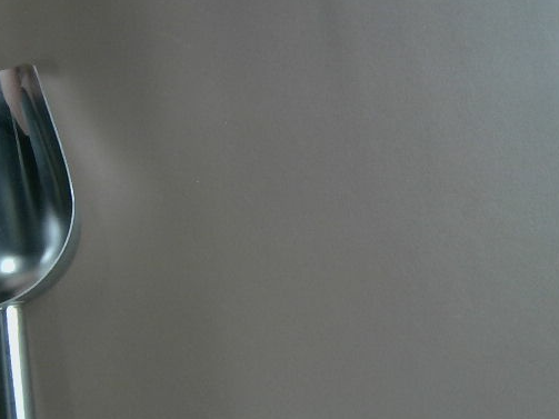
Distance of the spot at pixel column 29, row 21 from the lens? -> 314 mm
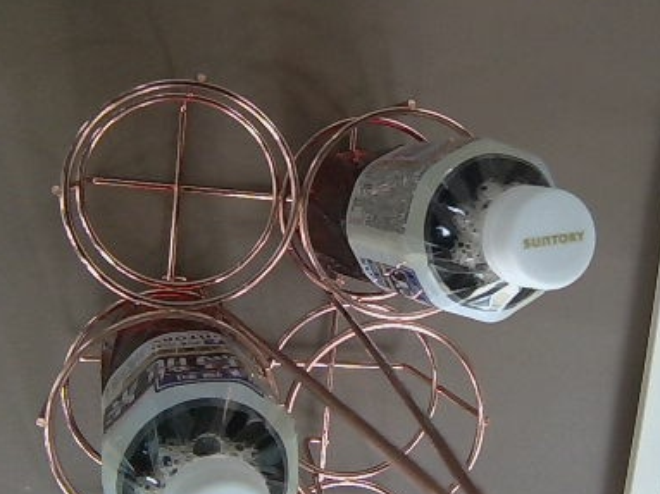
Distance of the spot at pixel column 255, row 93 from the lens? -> 418 mm
